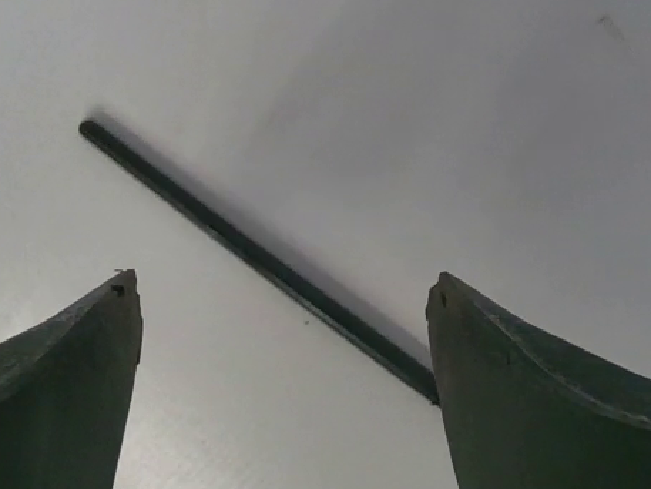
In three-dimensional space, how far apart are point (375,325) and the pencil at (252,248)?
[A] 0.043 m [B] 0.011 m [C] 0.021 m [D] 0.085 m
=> A
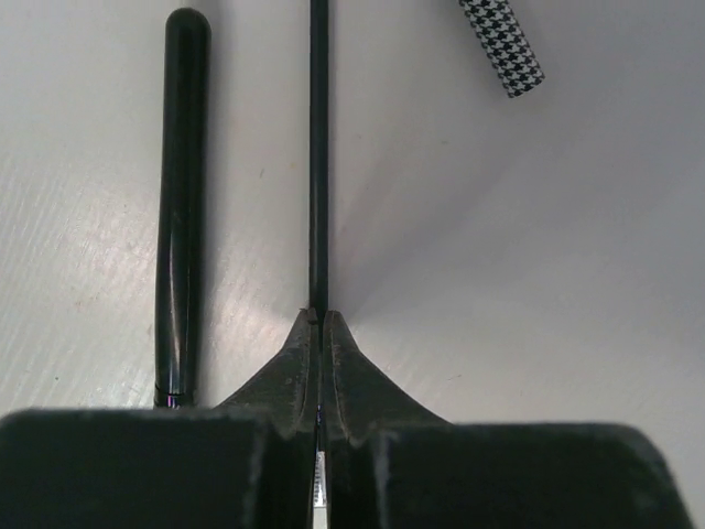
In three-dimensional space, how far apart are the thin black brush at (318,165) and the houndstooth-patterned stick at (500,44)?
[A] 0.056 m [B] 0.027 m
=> A
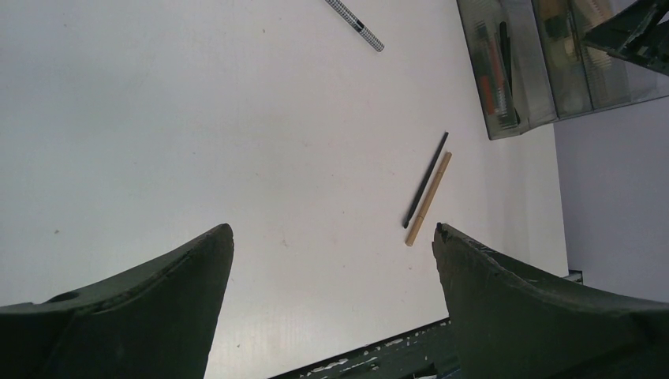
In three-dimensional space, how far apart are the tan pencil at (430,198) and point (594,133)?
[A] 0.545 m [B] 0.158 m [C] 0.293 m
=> A
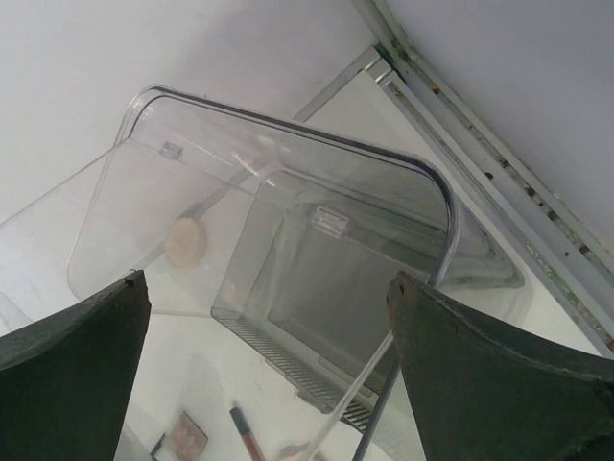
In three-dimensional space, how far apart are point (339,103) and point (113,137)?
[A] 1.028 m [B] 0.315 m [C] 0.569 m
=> B
